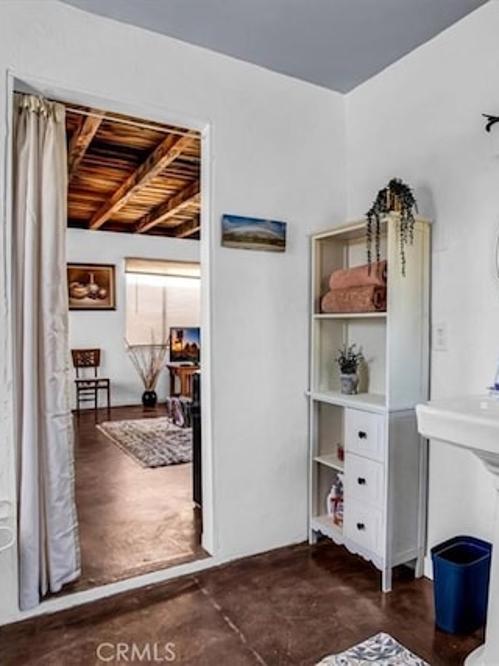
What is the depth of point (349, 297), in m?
2.473
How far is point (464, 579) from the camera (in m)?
1.972
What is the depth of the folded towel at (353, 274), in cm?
244.9
